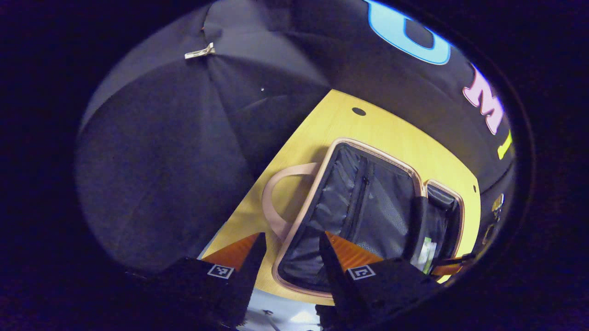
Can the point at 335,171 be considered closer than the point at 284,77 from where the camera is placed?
Yes

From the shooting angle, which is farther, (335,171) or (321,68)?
(321,68)

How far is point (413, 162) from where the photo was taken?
13.90 inches

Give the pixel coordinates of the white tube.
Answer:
[427, 254]

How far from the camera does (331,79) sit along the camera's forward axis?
49.6 cm

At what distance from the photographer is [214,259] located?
0.08 meters

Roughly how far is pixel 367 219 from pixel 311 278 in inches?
5.39

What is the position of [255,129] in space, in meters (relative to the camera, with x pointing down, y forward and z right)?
(-0.162, 0.512, -0.141)

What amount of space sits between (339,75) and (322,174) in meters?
0.50

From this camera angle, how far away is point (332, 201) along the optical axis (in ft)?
0.74

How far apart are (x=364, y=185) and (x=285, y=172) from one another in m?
0.15

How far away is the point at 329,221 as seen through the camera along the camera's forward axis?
206 mm

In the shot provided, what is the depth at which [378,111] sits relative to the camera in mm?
491

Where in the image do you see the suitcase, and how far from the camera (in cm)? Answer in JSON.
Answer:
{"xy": [322, 184], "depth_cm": 23.5}

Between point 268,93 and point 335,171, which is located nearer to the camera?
point 335,171

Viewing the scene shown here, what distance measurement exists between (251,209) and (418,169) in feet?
1.58

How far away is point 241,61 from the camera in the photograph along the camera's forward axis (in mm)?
328

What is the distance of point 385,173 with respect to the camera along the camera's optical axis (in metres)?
0.26

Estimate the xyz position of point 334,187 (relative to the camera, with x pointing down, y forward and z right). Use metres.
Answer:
(0.037, 0.237, 0.068)
